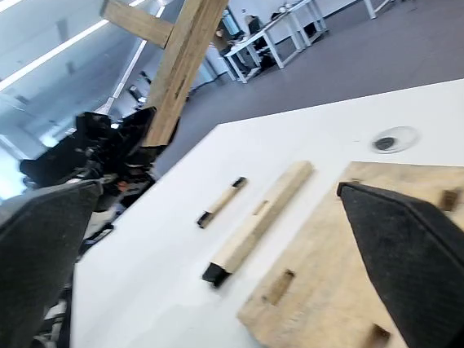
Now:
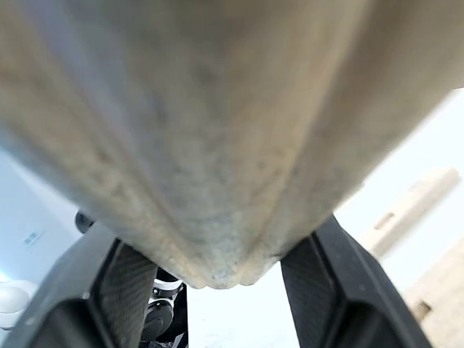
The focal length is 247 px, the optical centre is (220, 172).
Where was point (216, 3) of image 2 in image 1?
out of view
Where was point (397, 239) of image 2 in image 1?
[270, 223]
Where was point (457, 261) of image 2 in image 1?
[312, 230]
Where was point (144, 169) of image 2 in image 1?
out of view
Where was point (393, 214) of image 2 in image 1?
[267, 201]
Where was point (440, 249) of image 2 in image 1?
[301, 226]
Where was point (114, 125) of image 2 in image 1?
out of view
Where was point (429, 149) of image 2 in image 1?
[294, 150]
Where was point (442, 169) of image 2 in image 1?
[302, 162]
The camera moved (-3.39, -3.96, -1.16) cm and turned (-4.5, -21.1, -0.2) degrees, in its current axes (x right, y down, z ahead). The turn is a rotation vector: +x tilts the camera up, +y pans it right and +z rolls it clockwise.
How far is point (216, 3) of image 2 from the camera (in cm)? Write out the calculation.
In image 1: out of view, so can't triangulate
Estimated depth ≈ 3.3 cm
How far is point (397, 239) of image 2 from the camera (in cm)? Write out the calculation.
In image 1: (270, 223)
Lens distortion: small
Without the rotation = (270, 223) rotated by (4.5, 21.1, 0.2) degrees = (376, 210)
Disparity in y = 210 − 239 = -29 px
Pixels from centre = 210 − 172 = 38 px
Depth = (focal length × move down − pixels from centre × move ahead) / disparity = (247 × (-3.96) − 38 × (-1.16)) / (-29) = (-978.12 − (-44.08)) / (-29) = -934.04 / (-29) = 32.2 cm
